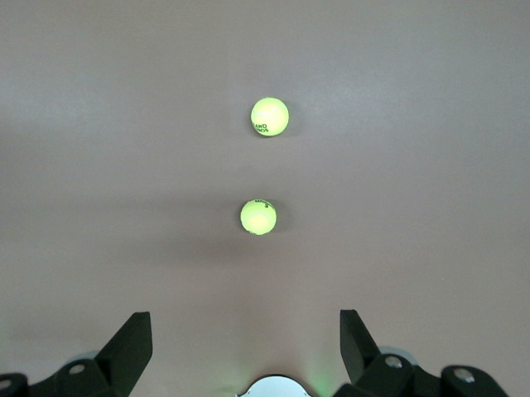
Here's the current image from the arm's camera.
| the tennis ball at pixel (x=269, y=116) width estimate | 7 centimeters |
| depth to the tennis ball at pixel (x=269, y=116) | 55 centimeters |
